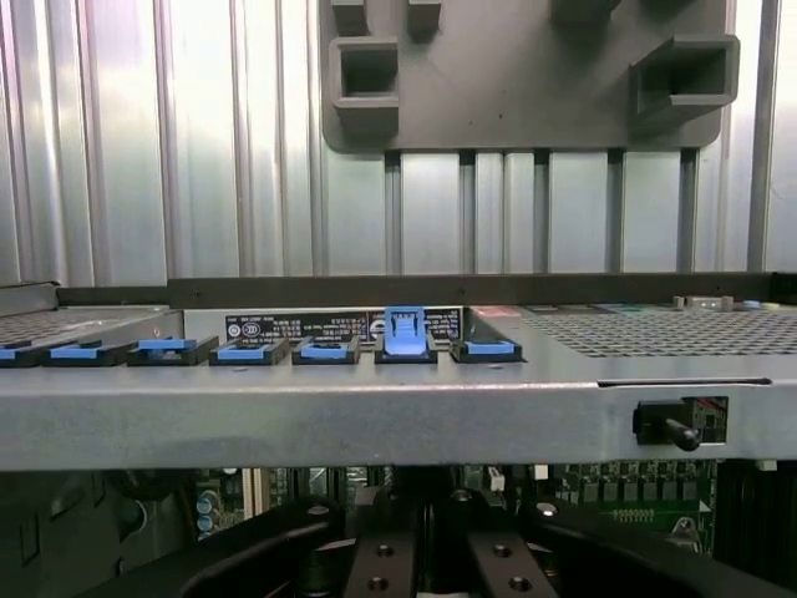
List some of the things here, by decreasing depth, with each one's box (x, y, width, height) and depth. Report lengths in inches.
- green circuit board: [550, 461, 166, 93]; 10.1 in
- green circuit board: [196, 468, 48, 71]; 10.0 in
- gray plastic panel: [319, 0, 419, 152]; 9.3 in
- blue plastic latch: [384, 306, 43, 49]; 5.4 in
- blue plastic latch: [138, 339, 59, 12]; 4.8 in
- blue plastic latch: [466, 341, 51, 14]; 4.7 in
- blue plastic latch: [217, 346, 48, 15]; 4.7 in
- blue plastic latch: [50, 344, 48, 15]; 4.7 in
- metal server chassis: [0, 313, 797, 158]; 3.9 in
- black toggle switch: [633, 400, 68, 52]; 3.8 in

